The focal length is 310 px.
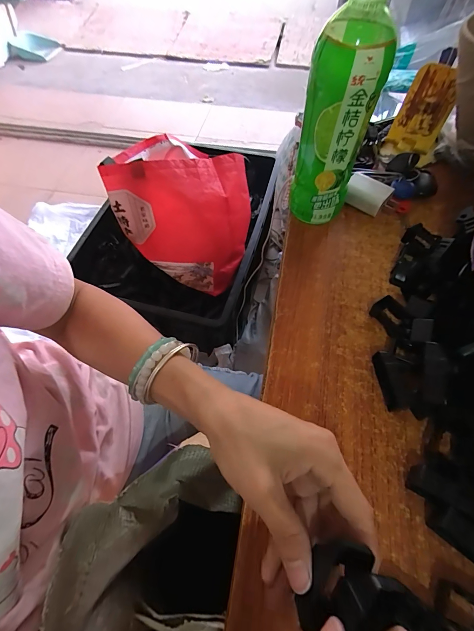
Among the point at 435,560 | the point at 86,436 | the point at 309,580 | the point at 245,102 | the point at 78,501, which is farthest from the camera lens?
the point at 245,102

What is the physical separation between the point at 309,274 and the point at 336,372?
111 mm

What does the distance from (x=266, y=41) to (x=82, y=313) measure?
2.528 metres

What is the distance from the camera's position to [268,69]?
1912 millimetres

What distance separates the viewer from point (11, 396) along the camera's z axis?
0.741 feet

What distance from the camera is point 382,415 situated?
26.4cm

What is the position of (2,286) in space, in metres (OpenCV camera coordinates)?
(-0.167, -0.021, 0.222)

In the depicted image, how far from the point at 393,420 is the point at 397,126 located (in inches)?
14.98

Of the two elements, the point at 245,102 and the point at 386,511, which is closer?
the point at 386,511

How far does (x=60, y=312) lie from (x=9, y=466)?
12.5cm

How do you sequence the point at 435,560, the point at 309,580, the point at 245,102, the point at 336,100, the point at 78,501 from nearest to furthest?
the point at 309,580, the point at 435,560, the point at 336,100, the point at 78,501, the point at 245,102

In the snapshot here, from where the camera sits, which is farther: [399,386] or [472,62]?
[472,62]

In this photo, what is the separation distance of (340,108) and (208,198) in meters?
0.386

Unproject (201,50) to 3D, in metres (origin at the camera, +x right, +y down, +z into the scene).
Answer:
(-0.233, -1.723, 2.023)

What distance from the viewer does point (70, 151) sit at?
5.006 ft

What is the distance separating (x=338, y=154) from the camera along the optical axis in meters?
0.297

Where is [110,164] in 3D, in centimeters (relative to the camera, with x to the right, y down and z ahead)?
(-21.5, -25.7, 53.1)

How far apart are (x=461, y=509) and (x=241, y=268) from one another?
1.870 feet

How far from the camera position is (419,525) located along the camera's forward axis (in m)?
0.224

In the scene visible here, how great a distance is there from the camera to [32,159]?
1.548 m

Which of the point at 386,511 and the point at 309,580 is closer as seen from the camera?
the point at 309,580

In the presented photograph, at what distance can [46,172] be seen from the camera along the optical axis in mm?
1555

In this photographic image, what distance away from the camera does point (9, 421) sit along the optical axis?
0.696 feet
